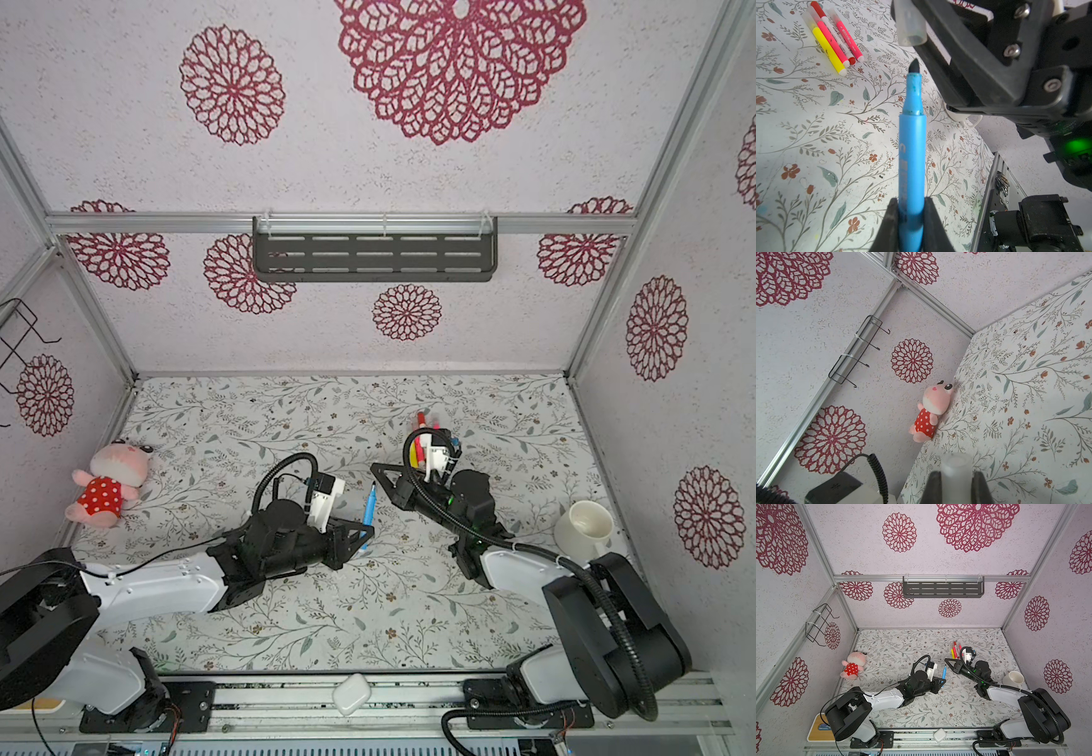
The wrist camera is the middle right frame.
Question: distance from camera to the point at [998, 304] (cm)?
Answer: I'd say 61.7 cm.

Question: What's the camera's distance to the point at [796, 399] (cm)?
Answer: Roughly 68.5 cm from the viewpoint.

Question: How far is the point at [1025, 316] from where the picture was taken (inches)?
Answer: Estimated at 18.8 in.

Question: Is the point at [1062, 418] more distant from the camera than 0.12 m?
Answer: yes

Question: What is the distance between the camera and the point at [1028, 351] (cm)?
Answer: I'd estimate 39.7 cm.

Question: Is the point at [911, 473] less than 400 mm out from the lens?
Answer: no

